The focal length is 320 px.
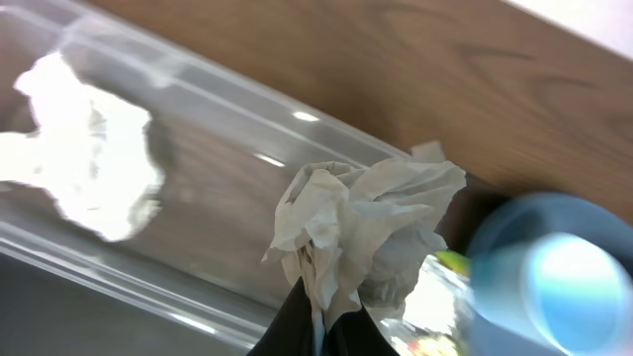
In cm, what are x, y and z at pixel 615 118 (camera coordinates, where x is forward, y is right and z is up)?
(37.3, 34.8, 7.1)

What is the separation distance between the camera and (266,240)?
0.263 metres

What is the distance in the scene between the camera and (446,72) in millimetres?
345

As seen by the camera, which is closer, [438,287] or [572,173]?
[438,287]

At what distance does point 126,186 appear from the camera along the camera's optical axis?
0.234 metres

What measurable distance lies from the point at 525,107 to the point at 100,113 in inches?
16.15

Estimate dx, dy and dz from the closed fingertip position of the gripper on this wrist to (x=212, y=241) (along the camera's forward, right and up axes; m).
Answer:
(0.160, -0.084, -0.017)

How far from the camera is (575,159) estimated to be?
1.140ft

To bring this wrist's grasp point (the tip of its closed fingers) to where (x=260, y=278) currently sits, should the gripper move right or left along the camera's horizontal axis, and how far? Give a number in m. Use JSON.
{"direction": "left", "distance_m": 0.045}

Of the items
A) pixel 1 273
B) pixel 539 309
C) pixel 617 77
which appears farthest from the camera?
pixel 617 77

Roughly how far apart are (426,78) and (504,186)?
0.448 feet

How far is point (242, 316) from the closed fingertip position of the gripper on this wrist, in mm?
177

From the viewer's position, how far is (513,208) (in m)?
0.264

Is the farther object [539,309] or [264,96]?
[264,96]

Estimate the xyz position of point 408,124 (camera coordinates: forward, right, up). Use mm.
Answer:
(322, 90, 54)

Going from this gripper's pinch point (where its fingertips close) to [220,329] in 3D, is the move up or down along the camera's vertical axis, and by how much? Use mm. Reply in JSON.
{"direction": "down", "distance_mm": 80}

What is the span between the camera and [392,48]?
0.340 metres

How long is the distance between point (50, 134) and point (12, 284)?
0.357ft

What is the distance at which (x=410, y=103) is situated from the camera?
0.328m

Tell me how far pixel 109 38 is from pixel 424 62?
0.303m

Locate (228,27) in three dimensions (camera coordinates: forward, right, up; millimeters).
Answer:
(312, -88, 148)

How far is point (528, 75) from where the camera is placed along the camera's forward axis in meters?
0.365

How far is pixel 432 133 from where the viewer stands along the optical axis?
32.4cm

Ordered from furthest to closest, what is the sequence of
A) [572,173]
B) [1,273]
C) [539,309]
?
[572,173]
[1,273]
[539,309]

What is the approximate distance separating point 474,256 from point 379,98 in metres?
0.170

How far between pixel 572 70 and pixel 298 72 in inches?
13.00

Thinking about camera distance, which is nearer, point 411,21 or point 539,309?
point 539,309
